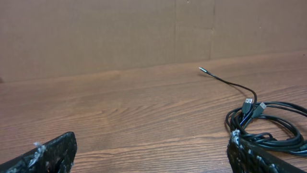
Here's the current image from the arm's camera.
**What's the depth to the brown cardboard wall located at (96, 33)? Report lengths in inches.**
21.6 in

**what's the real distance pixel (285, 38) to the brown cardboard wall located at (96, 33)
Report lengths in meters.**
0.759 m

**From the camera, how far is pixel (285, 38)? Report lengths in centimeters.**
64.2 cm

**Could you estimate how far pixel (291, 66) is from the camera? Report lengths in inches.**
21.0 in

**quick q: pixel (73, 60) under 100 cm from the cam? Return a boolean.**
true

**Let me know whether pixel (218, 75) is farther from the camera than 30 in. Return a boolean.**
false

